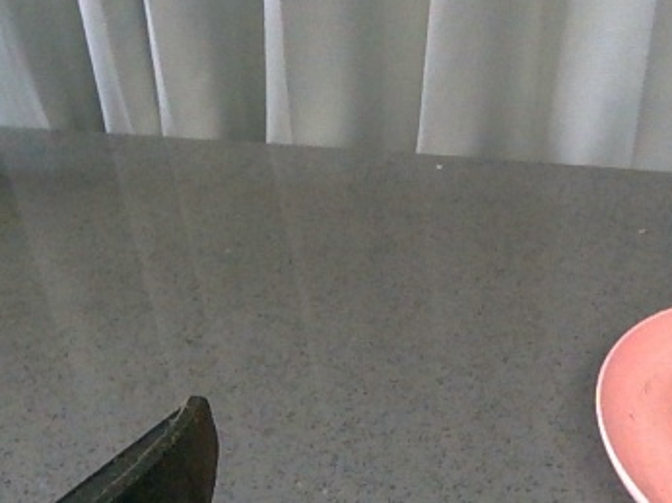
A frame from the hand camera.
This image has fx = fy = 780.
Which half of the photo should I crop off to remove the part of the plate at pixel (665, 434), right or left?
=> Right.
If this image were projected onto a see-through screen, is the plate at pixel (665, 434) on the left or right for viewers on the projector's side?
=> Right.
